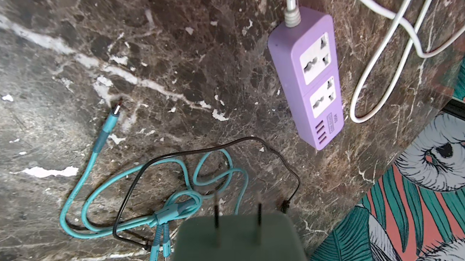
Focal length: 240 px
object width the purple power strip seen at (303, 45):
61mm
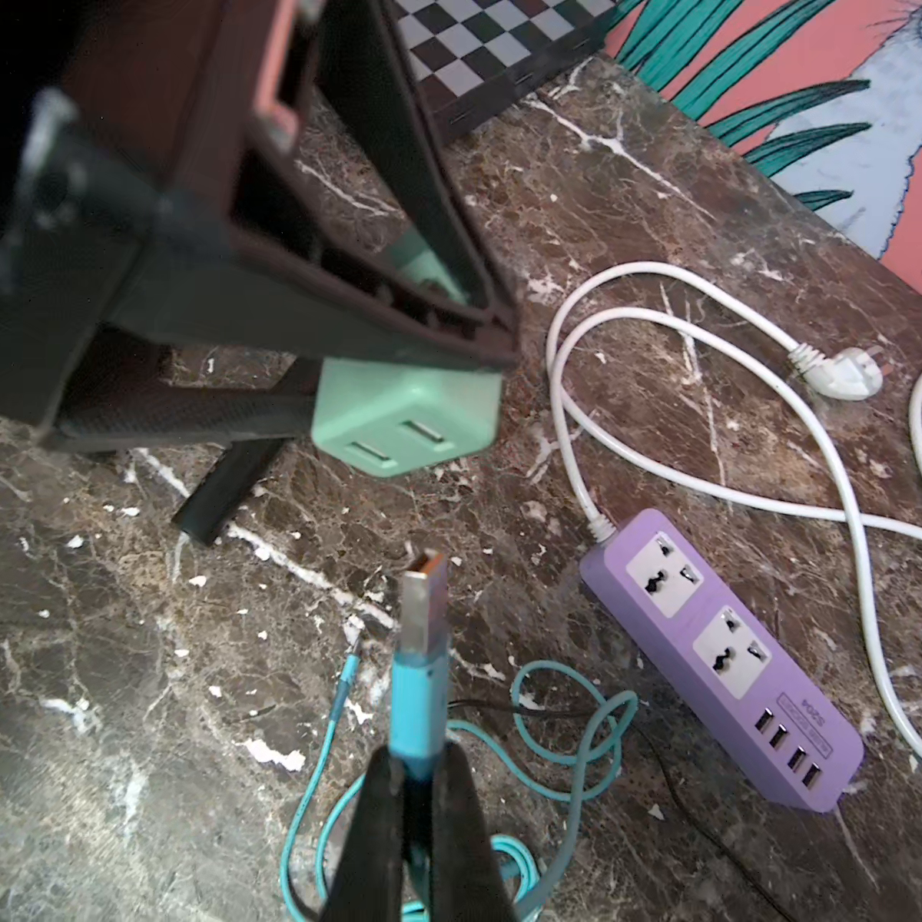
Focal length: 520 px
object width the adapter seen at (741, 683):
56mm
